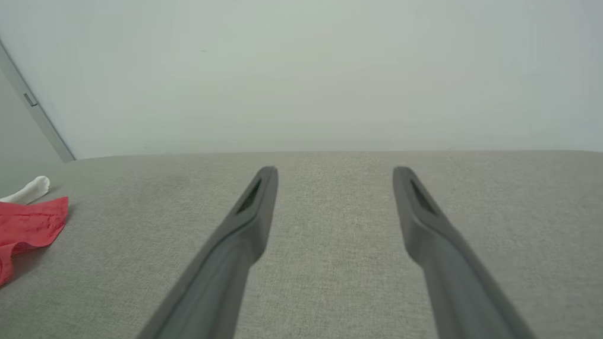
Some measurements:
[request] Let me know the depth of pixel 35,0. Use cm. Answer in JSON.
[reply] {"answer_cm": 65.8}
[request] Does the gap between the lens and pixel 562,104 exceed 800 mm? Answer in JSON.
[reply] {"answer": false}
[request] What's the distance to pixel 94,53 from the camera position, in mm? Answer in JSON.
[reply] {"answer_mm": 695}
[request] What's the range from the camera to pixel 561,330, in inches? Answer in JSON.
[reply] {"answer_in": 7.6}
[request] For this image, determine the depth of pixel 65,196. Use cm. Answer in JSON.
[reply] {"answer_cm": 45.2}
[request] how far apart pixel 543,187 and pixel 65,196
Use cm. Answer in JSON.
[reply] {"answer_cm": 65.7}
